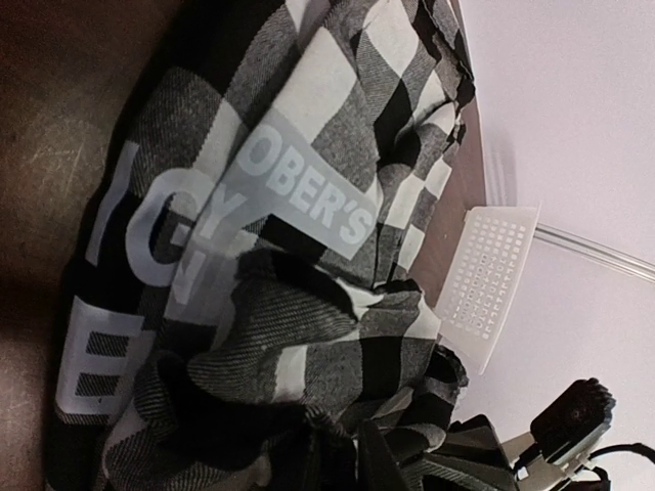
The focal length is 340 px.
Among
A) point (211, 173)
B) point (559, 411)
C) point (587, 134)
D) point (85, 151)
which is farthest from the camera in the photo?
point (587, 134)

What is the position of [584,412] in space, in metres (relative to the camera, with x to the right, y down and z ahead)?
(0.147, 0.092, 0.152)

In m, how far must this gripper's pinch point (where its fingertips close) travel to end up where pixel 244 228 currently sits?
0.071

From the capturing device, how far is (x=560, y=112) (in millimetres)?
349

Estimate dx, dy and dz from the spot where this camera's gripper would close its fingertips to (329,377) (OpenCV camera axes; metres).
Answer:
(-0.005, 0.005, 0.064)

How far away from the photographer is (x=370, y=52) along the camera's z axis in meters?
0.153

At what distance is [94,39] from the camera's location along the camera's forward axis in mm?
61

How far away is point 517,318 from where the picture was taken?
27.72 inches

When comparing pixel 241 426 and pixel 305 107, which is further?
pixel 305 107

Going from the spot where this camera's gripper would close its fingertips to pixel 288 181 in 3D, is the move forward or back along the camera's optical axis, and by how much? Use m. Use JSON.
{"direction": "forward", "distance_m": 0.023}

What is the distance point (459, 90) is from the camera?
0.240 metres

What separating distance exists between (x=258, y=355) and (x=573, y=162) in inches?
21.26

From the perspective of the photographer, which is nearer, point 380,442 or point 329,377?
point 380,442

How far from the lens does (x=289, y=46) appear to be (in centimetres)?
9.6

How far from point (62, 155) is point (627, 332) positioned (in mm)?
914

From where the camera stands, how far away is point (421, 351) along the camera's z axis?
0.222 metres

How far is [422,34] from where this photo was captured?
0.190 m

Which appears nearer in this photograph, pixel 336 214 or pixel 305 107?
pixel 305 107

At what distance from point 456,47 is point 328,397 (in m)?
0.255

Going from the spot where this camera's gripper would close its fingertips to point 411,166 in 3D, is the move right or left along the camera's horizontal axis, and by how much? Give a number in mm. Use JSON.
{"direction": "right", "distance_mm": 46}

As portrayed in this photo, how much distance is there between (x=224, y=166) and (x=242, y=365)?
0.057 metres

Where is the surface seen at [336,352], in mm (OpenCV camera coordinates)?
(0, 46, 161)

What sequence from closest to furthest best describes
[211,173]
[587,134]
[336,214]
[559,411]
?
1. [211,173]
2. [336,214]
3. [559,411]
4. [587,134]

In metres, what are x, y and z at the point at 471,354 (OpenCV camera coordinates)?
(0.182, 0.132, 0.428)

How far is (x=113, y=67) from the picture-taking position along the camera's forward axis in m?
0.069

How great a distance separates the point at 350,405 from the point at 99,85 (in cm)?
18.2

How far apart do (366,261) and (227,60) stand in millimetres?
109
